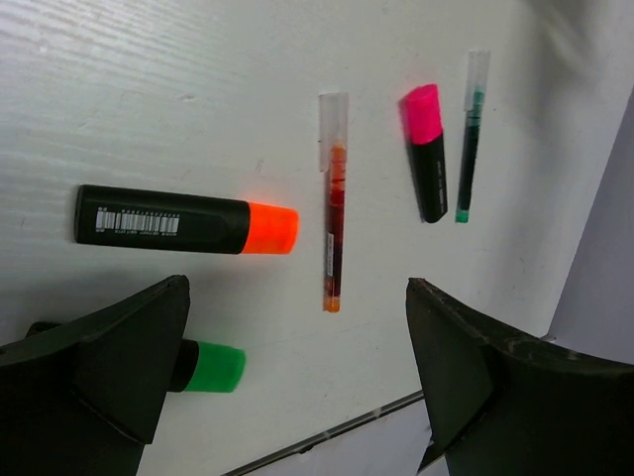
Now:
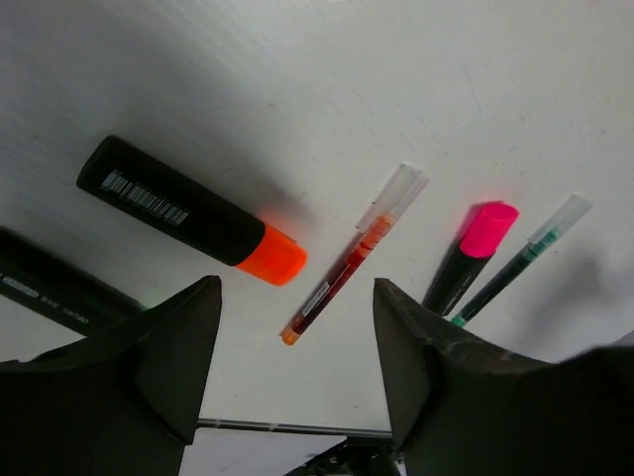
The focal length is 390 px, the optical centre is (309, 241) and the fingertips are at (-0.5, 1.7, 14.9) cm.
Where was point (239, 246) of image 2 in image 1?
[235, 232]
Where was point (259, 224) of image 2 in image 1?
[240, 204]
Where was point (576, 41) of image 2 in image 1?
out of view
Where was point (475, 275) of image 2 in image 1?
[442, 158]
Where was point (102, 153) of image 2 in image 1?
[82, 200]
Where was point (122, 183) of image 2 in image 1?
[111, 218]
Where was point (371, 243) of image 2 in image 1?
[341, 174]
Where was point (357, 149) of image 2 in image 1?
[276, 101]
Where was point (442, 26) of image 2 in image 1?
out of view
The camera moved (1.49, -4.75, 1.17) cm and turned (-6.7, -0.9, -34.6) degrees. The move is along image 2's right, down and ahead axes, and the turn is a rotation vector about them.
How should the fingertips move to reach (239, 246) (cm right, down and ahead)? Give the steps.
Same point in image 1: (235, 232)
Lens distortion: small
Without the rotation = (235, 232) rotated by (6.7, 0.9, 34.6) degrees = (272, 149)
Disparity in y = 149 − 246 = -97 px
Pixels from centre = 149 − 241 = -92 px
Depth = (focal length × move down − pixels from centre × move ahead) / disparity = (390 × (-4.75) − (-92) × 1.17) / (-97) = (-1852.5 − (-107.64)) / (-97) = -1744.86 / (-97) = 18.0 cm
Right of the camera = (x − centre x) × depth / focal length = (239 − 309) × 18.0 / 390 = -3.2 cm
Down from the camera = (y − centre y) × depth / focal length = (246 − 241) × 18.0 / 390 = 0.2 cm
Offset = (right, down, depth) − fingertips = (-3.2, 0.2, 18.0) − (-0.5, 1.7, 14.9) = (-2.7, -1.5, 3.1) cm
Would closing now pinch that exact spot? no
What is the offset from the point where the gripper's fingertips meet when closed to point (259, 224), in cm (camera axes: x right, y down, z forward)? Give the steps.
Same point in image 1: (240, 204)
Lens distortion: small
Without the rotation = (240, 204) rotated by (6.7, 0.9, 34.6) degrees = (292, 128)
Disparity in y = 128 − 224 = -96 px
Pixels from centre = 128 − 241 = -113 px
Depth = (focal length × move down − pixels from centre × move ahead) / disparity = (390 × (-4.75) − (-113) × 1.17) / (-96) = (-1852.5 − (-132.21)) / (-96) = -1720.29 / (-96) = 17.9 cm
Right of the camera = (x − centre x) × depth / focal length = (259 − 309) × 17.9 / 390 = -2.3 cm
Down from the camera = (y − centre y) × depth / focal length = (224 − 241) × 17.9 / 390 = -0.8 cm
Offset = (right, down, depth) − fingertips = (-2.3, -0.8, 17.9) − (-0.5, 1.7, 14.9) = (-1.8, -2.5, 3.0) cm
Would closing now pinch that exact spot? no
